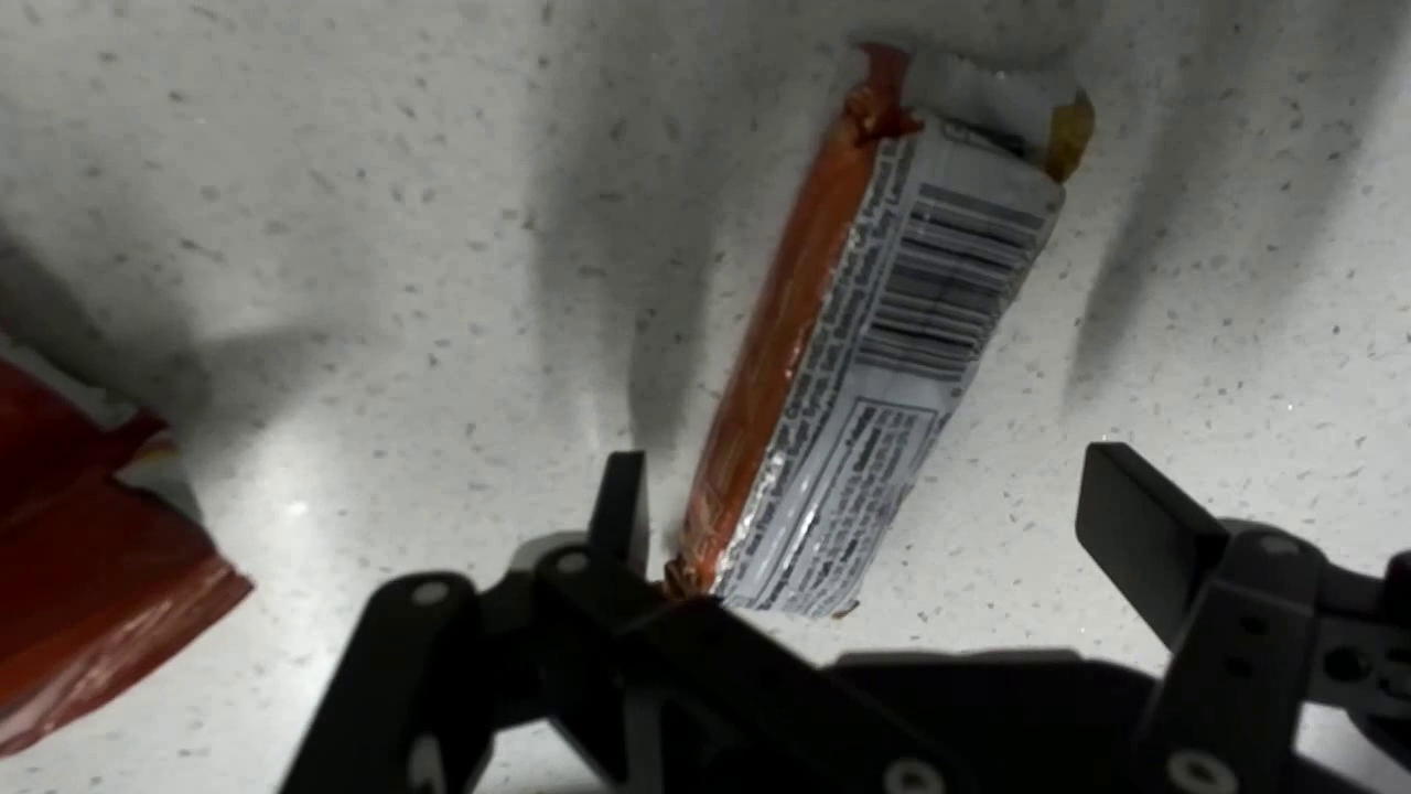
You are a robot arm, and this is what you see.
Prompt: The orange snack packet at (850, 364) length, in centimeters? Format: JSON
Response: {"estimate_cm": 10.9}

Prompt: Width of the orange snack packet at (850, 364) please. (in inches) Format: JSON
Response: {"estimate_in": 1.6}

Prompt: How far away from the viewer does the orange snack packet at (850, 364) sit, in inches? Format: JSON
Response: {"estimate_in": 5.4}

